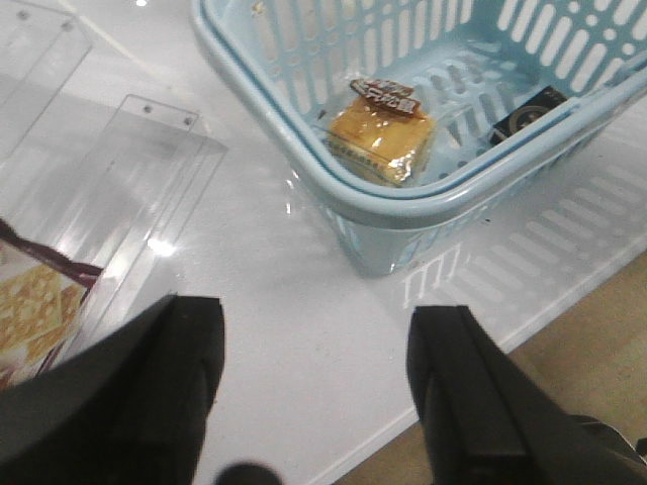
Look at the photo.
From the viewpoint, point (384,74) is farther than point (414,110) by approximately 2.5 inches.
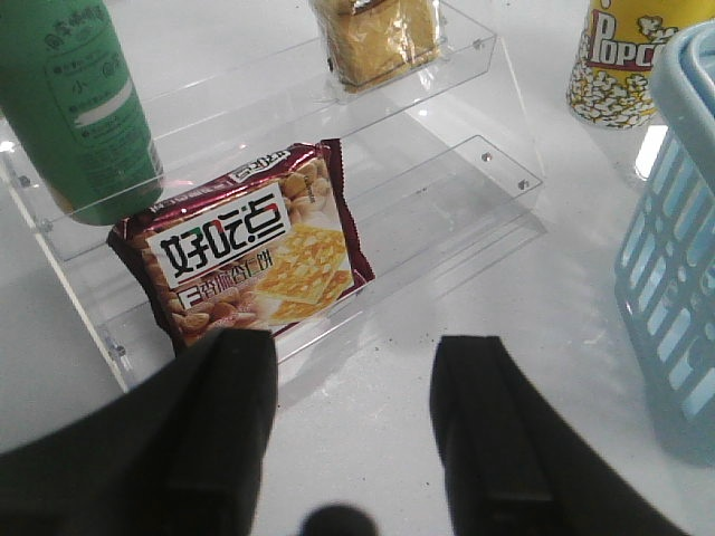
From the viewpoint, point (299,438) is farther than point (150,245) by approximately 2.0 inches.
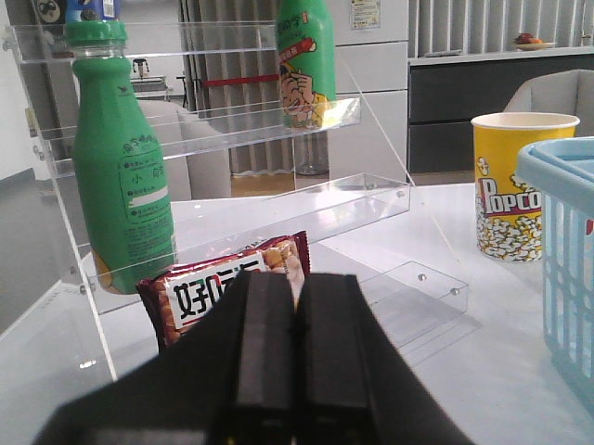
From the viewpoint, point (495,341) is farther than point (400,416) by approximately 14.4 inches.
